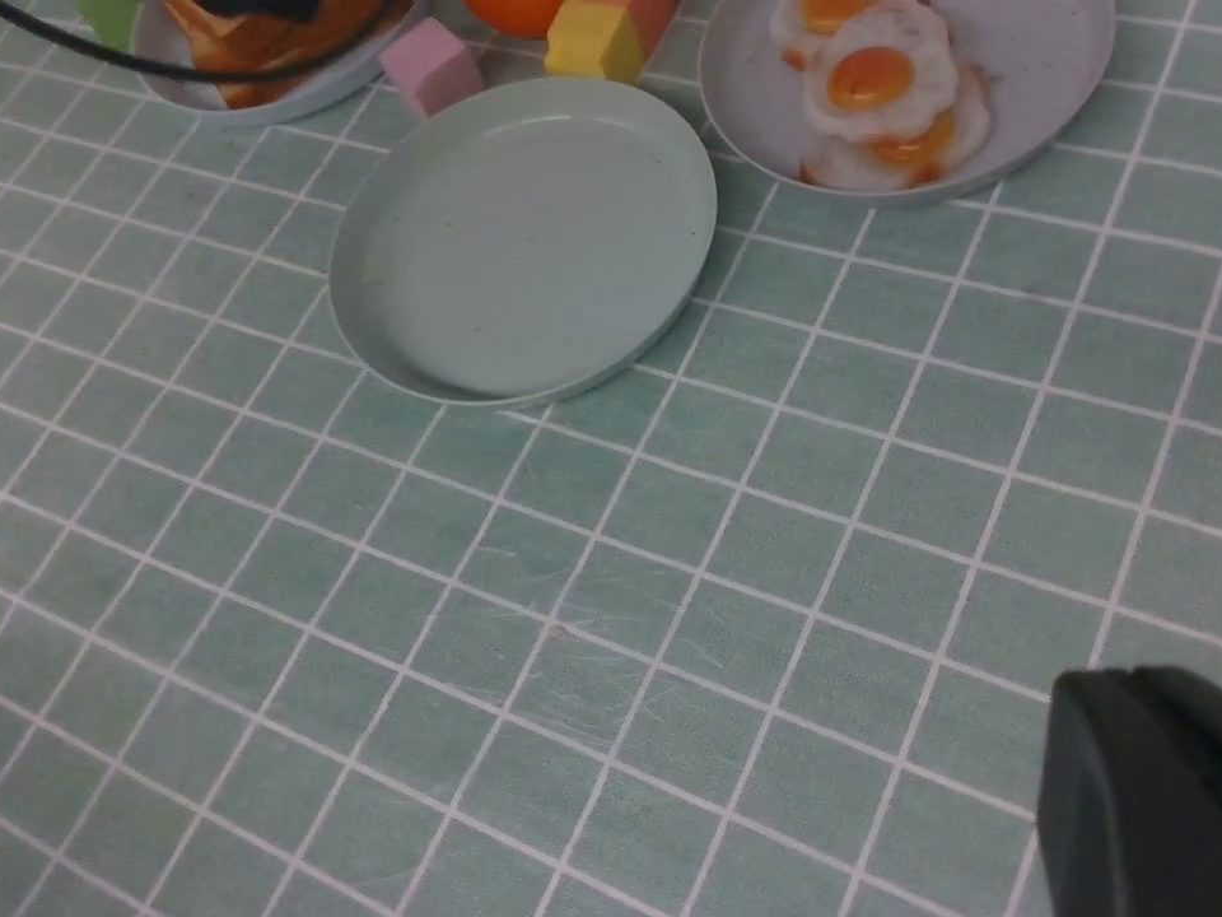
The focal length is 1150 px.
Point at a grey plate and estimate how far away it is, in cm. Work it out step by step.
Location: (522, 243)
Opposite edges: (388, 380), (665, 103)
Apparent size = sqrt((665 - 388)^2 + (380 - 103)^2) = 392 px
True size: about 18.4 cm
Distance = focal length * true size / apparent size = 1150 * 18.4 / 392 = 54.0 cm
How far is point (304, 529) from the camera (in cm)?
50.6
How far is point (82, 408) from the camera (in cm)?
57.4
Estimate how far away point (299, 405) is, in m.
0.54
